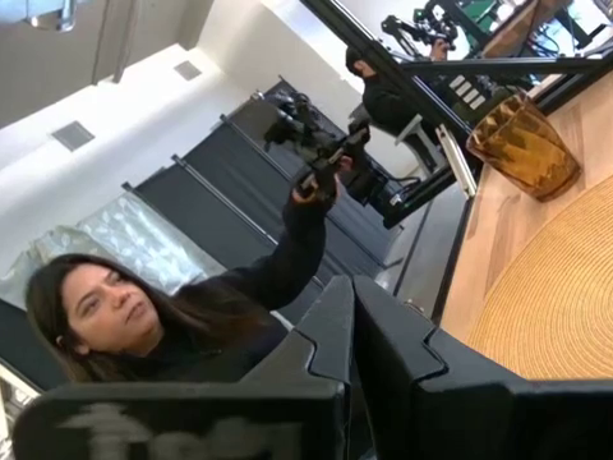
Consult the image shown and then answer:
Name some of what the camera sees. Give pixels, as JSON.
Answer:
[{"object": "person", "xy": [156, 325]}]

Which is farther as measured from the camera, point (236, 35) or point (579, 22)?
point (236, 35)

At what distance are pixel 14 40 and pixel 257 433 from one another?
338.8cm

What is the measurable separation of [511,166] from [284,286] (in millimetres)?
486

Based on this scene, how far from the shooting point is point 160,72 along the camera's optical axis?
3732 mm

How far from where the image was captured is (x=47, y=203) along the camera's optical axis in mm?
2857

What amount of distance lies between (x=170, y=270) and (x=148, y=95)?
5.475ft

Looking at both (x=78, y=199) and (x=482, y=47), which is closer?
(x=482, y=47)

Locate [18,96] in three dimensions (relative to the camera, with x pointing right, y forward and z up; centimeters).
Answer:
(-200.6, 293.1, 93.1)

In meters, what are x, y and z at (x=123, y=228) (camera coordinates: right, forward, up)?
(-1.235, 2.842, 0.014)

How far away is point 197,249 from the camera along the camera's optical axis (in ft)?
9.61

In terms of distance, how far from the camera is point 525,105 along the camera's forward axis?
459 mm

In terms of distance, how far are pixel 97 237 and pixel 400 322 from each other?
9.913 ft

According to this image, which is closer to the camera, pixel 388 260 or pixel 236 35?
pixel 388 260

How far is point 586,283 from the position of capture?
0.35 metres

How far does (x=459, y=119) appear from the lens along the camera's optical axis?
2.419 feet

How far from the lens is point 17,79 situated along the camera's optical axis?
9.296ft

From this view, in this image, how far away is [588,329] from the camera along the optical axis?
313mm
